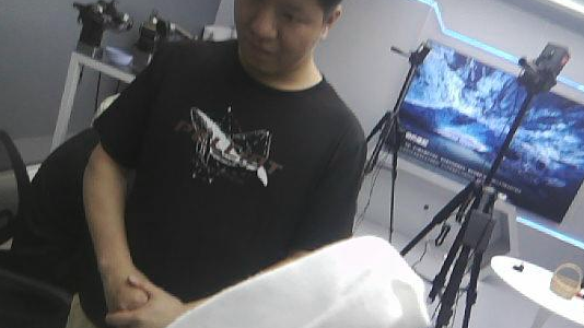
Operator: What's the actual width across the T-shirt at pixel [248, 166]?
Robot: Looks like 0.440m.
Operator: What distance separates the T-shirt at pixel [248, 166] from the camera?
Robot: Estimated at 0.936m.
